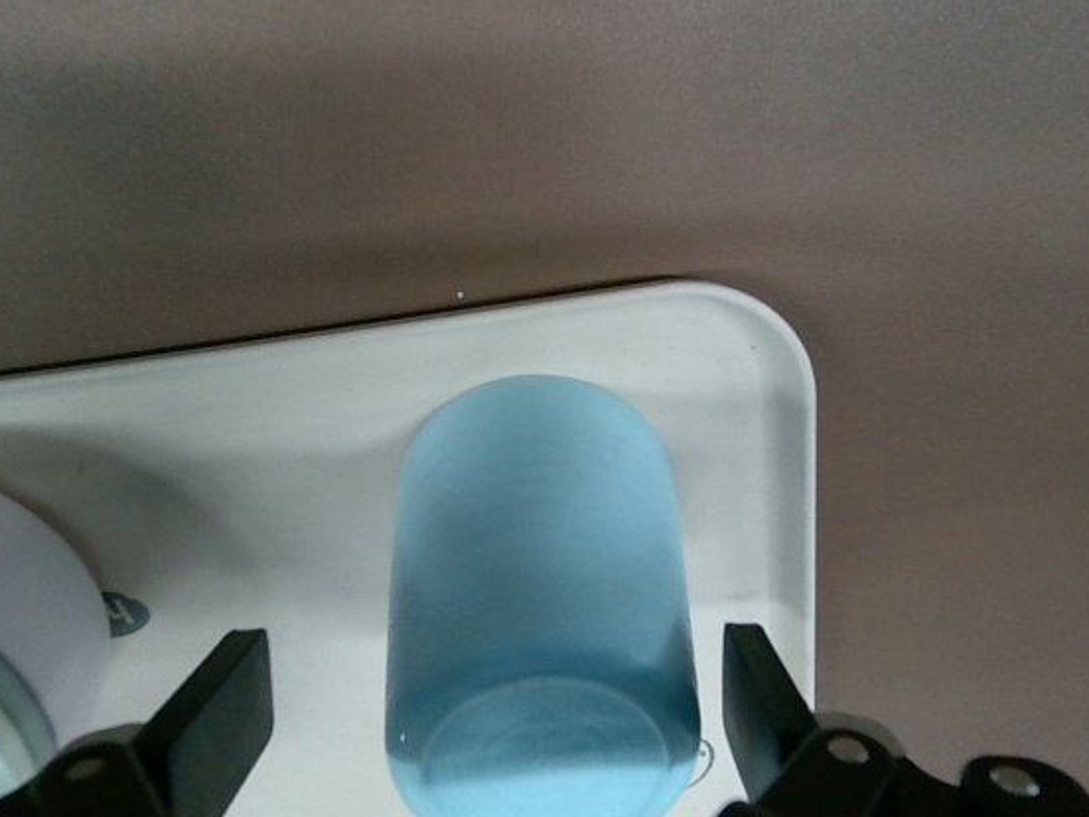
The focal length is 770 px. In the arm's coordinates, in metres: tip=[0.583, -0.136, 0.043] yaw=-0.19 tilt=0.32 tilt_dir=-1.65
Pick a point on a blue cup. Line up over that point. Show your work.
Blue cup: pixel (539, 699)
Going straight down, the gripper lands at: (500, 641)
Offset right in the image ≈ 0.008 m
Offset up in the image ≈ 0.019 m, after correcting for the viewing angle (in raw pixels, the point is below the landing spot)
Image right, in the arm's axes = (cos(yaw), sin(yaw)) = (cos(-0.19), sin(-0.19)) = (0.982, -0.189)
Image up, in the arm's axes = (-sin(yaw), cos(yaw)) = (0.189, 0.982)
Move = offset right · image right + offset up · image up = 0.008 · (0.982, -0.189) + 0.019 · (0.189, 0.982) = (0.011, 0.017) m
Goal = tip + move = (0.583, -0.136) + (0.011, 0.017) = (0.594, -0.119) m
Length of the move = √(0.011² + 0.017²) = 0.02025 m
Already lined up (within 0.02 m)? 0.02025 ≥ 0.02, so no
